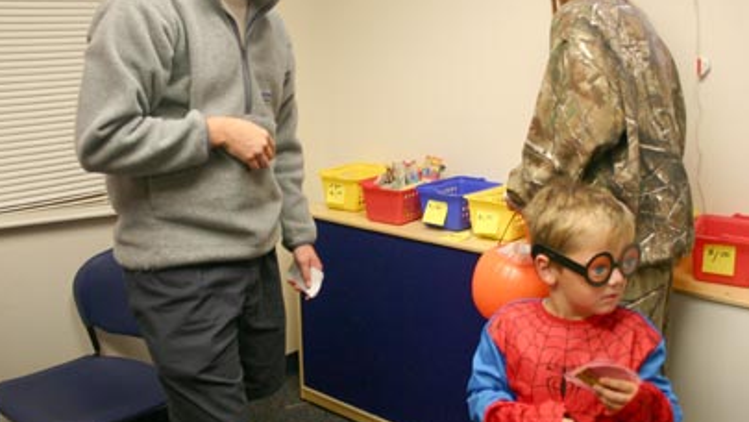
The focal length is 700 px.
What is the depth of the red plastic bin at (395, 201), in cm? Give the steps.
Opposite edges: (363, 201), (419, 202)
Actual size ~ 21.4 cm
Size in pixels = sqrt((419 - 363)**2 + (202 - 201)**2) = 56 px
Distance from the camera = focal length * actual size / size in pixels = 700 * 21.4 / 56 = 267.5 cm
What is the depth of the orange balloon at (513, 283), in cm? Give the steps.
Opposite edges: (471, 292), (535, 267)
Actual size ~ 17.3 cm
Size in pixels = sqrt((535 - 471)**2 + (292 - 267)**2) = 69 px
Distance from the camera = focal length * actual size / size in pixels = 700 * 17.3 / 69 = 175.5 cm
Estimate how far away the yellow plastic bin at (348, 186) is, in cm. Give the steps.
Opposite edges: (320, 171), (384, 171)
Actual size ~ 26.5 cm
Size in pixels = 384 - 320 = 64 px
Distance from the camera = focal length * actual size / size in pixels = 700 * 26.5 / 64 = 289.8 cm
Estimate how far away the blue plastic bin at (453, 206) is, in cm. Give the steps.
Opposite edges: (417, 186), (497, 186)
Actual size ~ 29.1 cm
Size in pixels = 497 - 417 = 80 px
Distance from the camera = focal length * actual size / size in pixels = 700 * 29.1 / 80 = 254.6 cm
